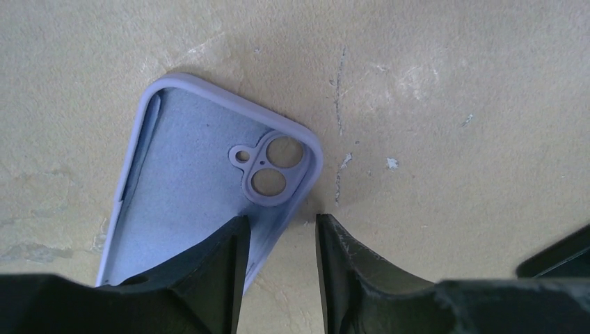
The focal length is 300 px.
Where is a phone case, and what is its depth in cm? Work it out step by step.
Pixel: (185, 189)
Endpoints: (121, 174), (290, 219)
Size in the image = √((290 - 121)² + (219 - 174)²) = 175 px
Actual size ≈ 8.1 cm
Distance = focal length × actual size / size in the image = 300 × 8.1 / 175 = 13.9 cm
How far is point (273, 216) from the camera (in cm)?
15.2
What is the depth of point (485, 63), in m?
0.116
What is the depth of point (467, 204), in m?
0.153
